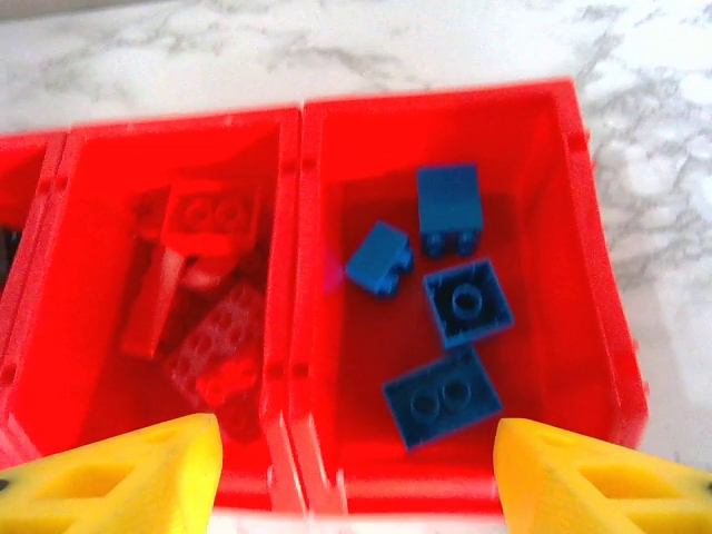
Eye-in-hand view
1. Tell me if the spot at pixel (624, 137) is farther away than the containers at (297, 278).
Yes.
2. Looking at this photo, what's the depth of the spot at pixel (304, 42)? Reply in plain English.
That's 324 mm.
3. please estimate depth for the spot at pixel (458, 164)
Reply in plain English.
The camera is 229 mm from the spot at pixel (458, 164).
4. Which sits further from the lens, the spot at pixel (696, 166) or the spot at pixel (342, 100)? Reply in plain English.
The spot at pixel (696, 166) is more distant.
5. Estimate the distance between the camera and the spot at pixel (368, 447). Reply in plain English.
It's about 217 mm away.
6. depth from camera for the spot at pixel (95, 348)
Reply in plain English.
216 mm.
